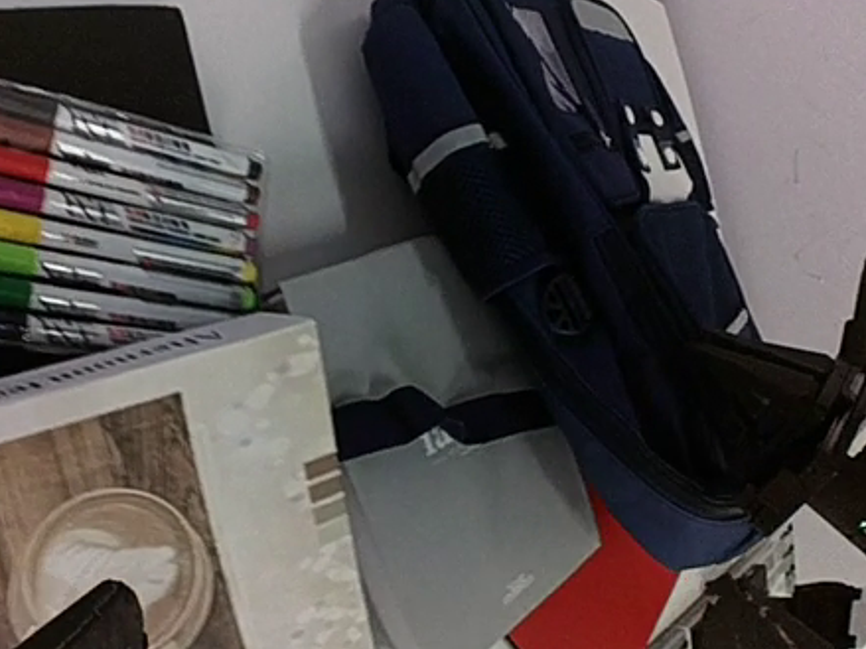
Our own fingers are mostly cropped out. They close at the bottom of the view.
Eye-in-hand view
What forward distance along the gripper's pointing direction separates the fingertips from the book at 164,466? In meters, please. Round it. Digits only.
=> 0.10
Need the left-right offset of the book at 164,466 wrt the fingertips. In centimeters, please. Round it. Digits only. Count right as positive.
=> -9
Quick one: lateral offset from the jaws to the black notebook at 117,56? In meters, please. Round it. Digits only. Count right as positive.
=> -0.15
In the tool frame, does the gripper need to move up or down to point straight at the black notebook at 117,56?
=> up
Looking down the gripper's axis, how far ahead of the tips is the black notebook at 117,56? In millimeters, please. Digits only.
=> 229
